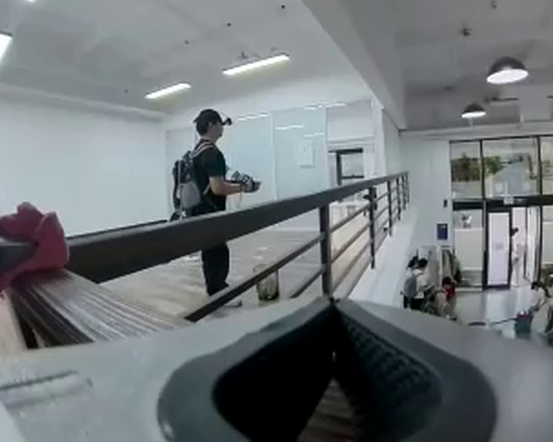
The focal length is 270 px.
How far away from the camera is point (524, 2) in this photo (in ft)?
6.944

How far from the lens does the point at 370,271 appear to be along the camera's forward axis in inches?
97.93

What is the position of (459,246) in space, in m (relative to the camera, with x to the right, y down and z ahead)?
(4.904, 0.881, 6.542)

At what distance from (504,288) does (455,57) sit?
6378mm

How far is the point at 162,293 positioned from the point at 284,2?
13.180ft

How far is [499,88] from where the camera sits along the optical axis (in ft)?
13.775

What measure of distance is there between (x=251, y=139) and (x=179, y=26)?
8.011 ft

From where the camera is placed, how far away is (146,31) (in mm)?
3871

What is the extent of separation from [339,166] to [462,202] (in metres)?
3.687

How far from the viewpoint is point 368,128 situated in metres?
6.331

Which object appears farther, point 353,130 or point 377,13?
point 353,130

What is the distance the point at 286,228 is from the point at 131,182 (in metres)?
3.670

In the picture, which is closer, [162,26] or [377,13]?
[377,13]

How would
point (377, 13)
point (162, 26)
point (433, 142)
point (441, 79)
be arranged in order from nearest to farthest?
point (377, 13) < point (162, 26) < point (441, 79) < point (433, 142)

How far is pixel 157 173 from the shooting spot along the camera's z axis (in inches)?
258.67

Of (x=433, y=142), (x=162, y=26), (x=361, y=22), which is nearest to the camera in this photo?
(x=361, y=22)

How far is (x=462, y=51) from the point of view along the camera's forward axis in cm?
379.4

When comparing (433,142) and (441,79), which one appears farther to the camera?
(433,142)

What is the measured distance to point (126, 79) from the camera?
535.2 centimetres

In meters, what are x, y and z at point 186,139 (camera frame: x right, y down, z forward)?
(-2.110, -1.803, 6.131)

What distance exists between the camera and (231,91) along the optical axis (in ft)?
17.827

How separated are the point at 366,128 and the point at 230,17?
4.229m

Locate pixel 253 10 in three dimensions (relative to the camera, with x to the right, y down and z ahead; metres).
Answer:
(-0.469, -3.060, 3.363)
